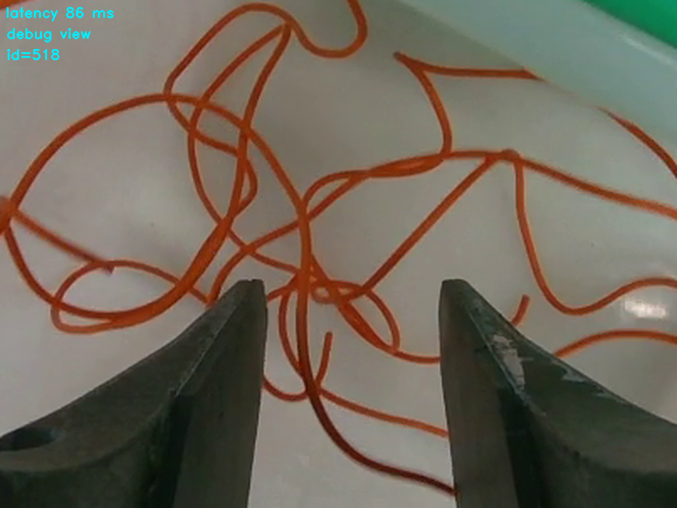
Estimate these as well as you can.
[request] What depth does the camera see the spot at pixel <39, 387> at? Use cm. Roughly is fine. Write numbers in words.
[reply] twenty-two centimetres
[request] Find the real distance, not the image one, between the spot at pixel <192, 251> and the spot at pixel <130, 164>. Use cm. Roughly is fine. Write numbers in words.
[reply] three centimetres
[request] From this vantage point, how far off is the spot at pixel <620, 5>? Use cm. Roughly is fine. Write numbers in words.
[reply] nine centimetres
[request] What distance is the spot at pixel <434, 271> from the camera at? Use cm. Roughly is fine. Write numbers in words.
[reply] eighteen centimetres
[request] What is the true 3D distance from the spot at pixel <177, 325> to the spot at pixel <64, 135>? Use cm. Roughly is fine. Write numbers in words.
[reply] six centimetres
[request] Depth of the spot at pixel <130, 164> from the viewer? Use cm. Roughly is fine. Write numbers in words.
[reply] nineteen centimetres
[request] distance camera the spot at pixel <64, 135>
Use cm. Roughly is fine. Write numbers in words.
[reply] nineteen centimetres
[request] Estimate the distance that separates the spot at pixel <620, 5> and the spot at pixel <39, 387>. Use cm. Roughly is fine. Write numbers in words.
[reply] nineteen centimetres
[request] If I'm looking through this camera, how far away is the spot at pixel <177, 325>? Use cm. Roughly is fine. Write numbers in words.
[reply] twenty centimetres
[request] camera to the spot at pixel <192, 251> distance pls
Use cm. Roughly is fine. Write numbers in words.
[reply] nineteen centimetres
